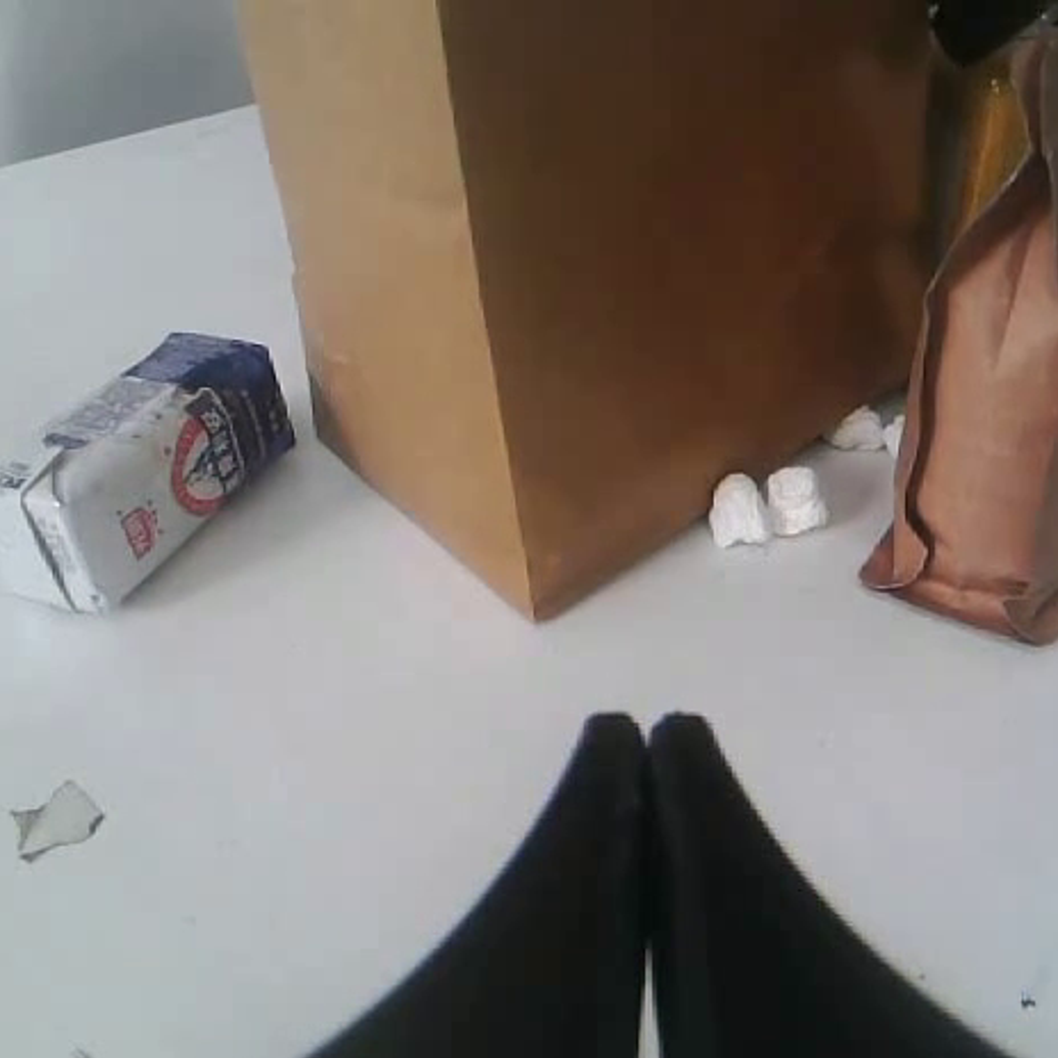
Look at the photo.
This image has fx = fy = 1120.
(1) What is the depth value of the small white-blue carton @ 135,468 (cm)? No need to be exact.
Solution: Close to 36 centimetres.
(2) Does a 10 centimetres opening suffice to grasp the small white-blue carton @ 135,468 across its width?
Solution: Yep.
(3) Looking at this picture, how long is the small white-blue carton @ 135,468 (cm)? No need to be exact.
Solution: It's 11 centimetres long.
